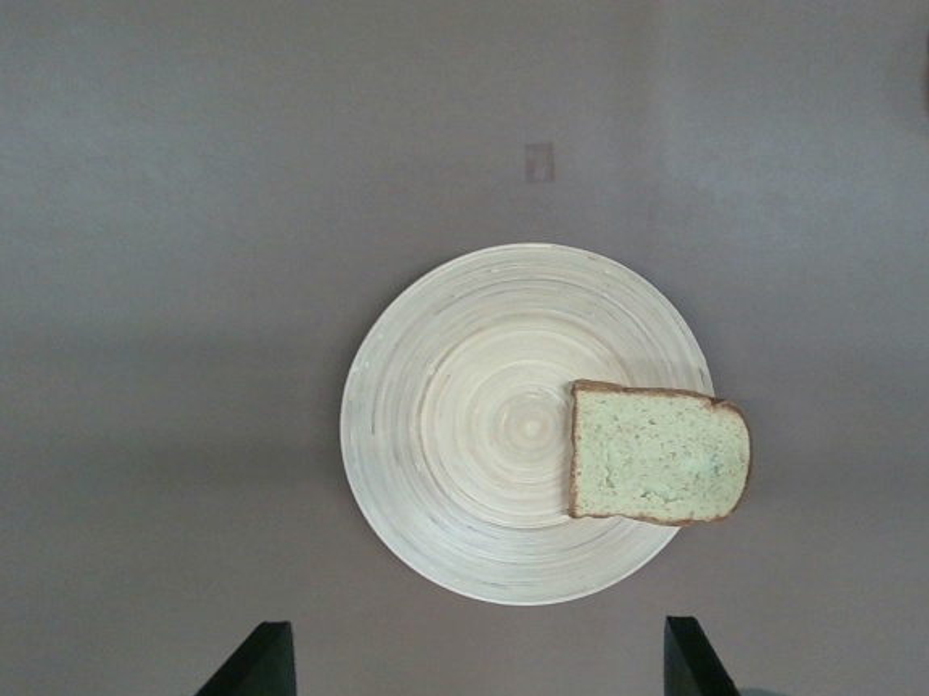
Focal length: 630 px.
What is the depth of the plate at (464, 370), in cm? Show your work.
Physical span ≈ 29.4 cm
Opposite edges: (474, 596), (565, 248)
Apparent span = √((565 - 474)² + (596 - 248)²) = 360 px
Distance from the camera = focal length · physical span / apparent span = 630 · 29.4 / 360 = 51.5 cm
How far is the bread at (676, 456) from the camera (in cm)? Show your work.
Physical span ≈ 13.8 cm
Opposite edges: (573, 447), (749, 463)
Apparent span = √((749 - 573)² + (463 - 447)²) = 177 px
Distance from the camera = focal length · physical span / apparent span = 630 · 13.8 / 177 = 49.1 cm
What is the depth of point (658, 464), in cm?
50.0
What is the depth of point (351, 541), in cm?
54.8
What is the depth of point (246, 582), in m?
0.55
